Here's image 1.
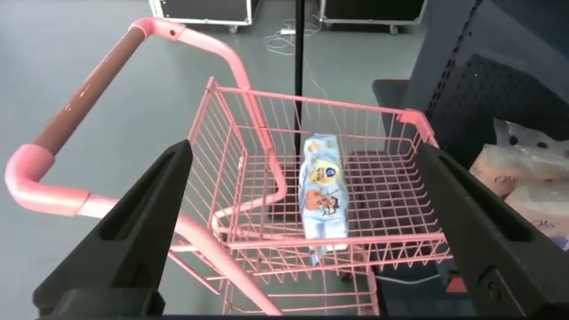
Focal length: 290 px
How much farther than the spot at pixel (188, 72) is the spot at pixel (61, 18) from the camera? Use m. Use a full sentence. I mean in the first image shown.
Measured from the camera, the spot at pixel (61, 18) sits behind the spot at pixel (188, 72) by 0.4 m.

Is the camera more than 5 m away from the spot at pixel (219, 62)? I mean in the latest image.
No.

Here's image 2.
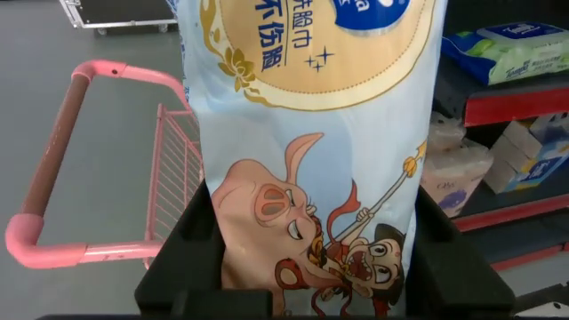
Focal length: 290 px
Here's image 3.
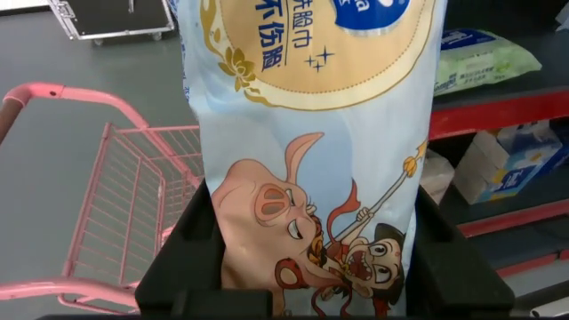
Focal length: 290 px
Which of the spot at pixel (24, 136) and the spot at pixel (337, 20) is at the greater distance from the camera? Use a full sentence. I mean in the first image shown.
When the spot at pixel (24, 136) and the spot at pixel (337, 20) are compared by camera distance, the farther is the spot at pixel (337, 20).

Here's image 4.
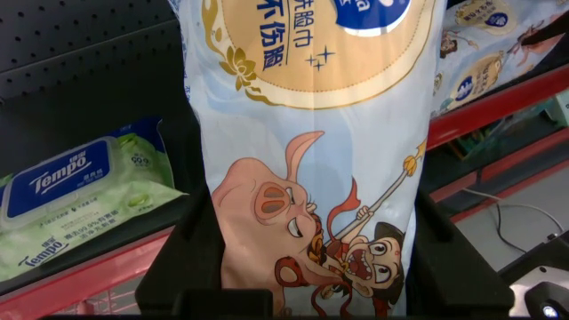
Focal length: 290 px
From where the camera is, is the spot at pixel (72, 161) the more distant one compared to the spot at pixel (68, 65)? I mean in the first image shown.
No.

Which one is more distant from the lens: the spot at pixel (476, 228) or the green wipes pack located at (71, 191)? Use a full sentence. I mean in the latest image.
Seen from the camera, of the spot at pixel (476, 228) and the green wipes pack located at (71, 191) the further one is the spot at pixel (476, 228).

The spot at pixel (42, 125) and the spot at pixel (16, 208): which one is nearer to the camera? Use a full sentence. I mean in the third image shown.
Between the spot at pixel (42, 125) and the spot at pixel (16, 208), the lens is nearest to the spot at pixel (16, 208).

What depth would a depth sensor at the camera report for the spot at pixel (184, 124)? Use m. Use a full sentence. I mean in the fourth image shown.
Relative to the camera, the spot at pixel (184, 124) sits at a depth of 0.4 m.

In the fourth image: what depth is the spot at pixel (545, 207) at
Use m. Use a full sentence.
The spot at pixel (545, 207) appears at a camera distance of 1.2 m.

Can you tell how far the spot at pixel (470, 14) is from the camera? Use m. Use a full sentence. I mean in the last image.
From where the picture was taken, the spot at pixel (470, 14) is about 0.3 m away.

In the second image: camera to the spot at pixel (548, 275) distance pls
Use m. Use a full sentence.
In camera coordinates, the spot at pixel (548, 275) has a depth of 1.2 m.

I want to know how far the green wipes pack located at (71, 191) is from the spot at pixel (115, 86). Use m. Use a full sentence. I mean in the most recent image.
The distance from the green wipes pack located at (71, 191) to the spot at pixel (115, 86) is 0.2 m.

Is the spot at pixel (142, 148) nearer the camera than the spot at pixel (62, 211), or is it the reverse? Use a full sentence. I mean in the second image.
Of the two, the spot at pixel (142, 148) and the spot at pixel (62, 211), the one nearest the camera is the spot at pixel (62, 211).

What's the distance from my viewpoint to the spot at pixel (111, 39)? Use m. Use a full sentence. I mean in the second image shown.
The distance between the lens and the spot at pixel (111, 39) is 2.2 m.

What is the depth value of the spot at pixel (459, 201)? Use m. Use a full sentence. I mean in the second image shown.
The distance from the camera to the spot at pixel (459, 201) is 0.7 m.

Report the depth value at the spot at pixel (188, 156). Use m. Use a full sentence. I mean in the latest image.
Along the camera's viewing axis, the spot at pixel (188, 156) is 0.4 m out.

